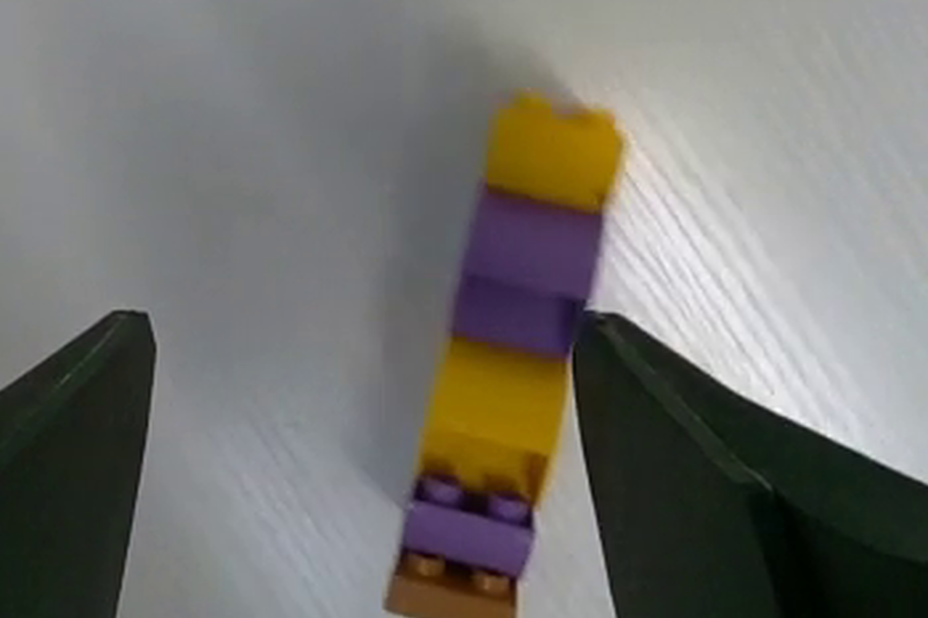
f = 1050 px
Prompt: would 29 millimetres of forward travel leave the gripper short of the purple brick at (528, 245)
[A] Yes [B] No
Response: [A]

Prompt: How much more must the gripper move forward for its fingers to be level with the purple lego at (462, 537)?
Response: 17 millimetres

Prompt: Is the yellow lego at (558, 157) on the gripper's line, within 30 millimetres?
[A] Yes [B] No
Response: [B]

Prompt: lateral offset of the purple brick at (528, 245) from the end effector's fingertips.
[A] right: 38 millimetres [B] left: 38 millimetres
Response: [A]

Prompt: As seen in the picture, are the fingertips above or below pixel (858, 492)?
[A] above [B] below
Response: [A]

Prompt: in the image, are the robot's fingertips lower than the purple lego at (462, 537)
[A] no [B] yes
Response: [A]

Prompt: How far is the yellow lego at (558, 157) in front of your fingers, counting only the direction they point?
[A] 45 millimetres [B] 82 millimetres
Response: [B]

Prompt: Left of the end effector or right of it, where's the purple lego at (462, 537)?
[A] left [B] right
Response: [B]

